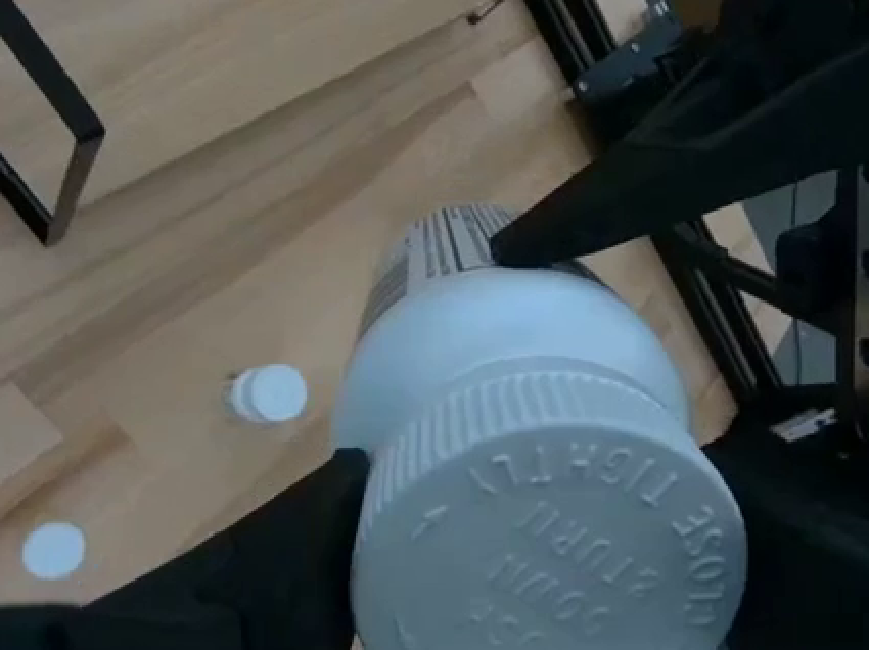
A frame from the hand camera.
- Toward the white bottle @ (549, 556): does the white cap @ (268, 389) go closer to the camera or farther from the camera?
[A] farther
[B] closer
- [B] closer
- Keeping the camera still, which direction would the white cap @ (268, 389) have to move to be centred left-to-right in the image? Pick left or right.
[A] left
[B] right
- [B] right
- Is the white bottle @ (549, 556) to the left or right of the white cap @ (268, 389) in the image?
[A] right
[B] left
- [A] right
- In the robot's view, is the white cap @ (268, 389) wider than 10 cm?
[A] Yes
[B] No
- [B] No
